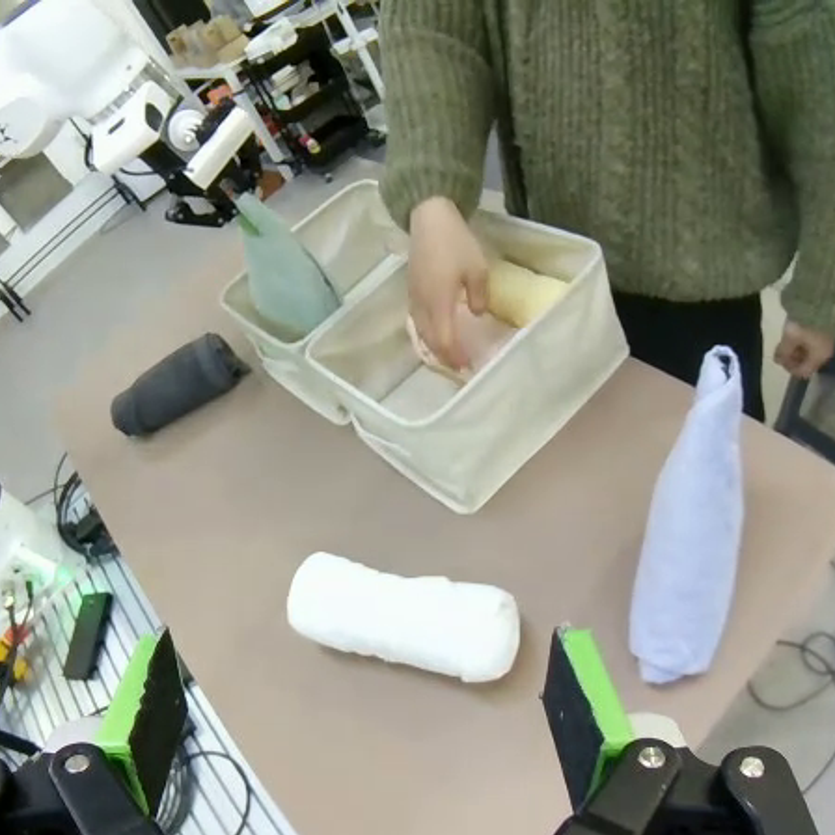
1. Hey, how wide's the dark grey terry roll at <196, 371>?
about 9 centimeters
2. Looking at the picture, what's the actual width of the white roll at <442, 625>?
about 7 centimeters
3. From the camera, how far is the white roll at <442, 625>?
about 55 centimeters
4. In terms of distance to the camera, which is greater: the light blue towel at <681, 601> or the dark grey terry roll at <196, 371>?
the dark grey terry roll
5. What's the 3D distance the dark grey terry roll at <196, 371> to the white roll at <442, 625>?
about 56 centimeters
